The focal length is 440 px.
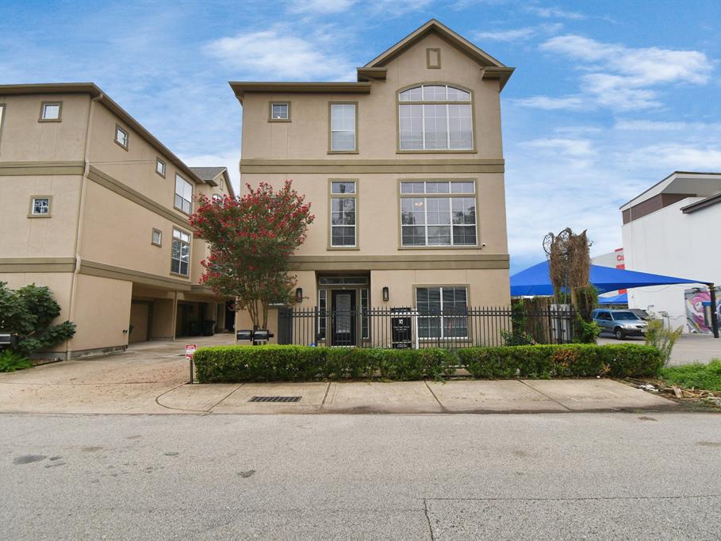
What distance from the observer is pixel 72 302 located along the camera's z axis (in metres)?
14.8

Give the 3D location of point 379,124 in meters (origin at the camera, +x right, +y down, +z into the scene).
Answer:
(0.68, -5.13, 15.39)

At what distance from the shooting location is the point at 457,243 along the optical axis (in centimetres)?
1491

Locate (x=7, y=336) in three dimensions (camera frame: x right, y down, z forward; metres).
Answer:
(-10.37, 1.95, 13.06)

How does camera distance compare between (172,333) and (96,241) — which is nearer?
(96,241)

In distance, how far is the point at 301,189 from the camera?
14893 millimetres

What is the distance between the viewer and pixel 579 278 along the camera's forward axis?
11.7 metres

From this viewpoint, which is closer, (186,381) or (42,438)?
(42,438)

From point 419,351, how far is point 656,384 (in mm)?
5105

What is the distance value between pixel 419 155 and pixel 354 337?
22.2ft

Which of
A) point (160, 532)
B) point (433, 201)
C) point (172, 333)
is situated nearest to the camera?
point (160, 532)

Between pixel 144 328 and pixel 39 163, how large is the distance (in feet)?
34.2

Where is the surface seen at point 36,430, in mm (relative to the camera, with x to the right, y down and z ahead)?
(-4725, 2334, 6480)

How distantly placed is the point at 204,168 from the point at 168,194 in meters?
8.31

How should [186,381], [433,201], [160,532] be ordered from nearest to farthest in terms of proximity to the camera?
1. [160,532]
2. [186,381]
3. [433,201]

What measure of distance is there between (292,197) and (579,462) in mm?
10848

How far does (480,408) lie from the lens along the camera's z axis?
760 cm

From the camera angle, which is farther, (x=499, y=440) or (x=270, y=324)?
(x=270, y=324)

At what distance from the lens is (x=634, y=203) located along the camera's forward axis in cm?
3689

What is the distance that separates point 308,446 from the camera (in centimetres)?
547

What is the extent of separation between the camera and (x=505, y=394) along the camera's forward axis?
8626 millimetres

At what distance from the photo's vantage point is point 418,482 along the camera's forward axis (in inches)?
167

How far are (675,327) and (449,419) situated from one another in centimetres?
3090
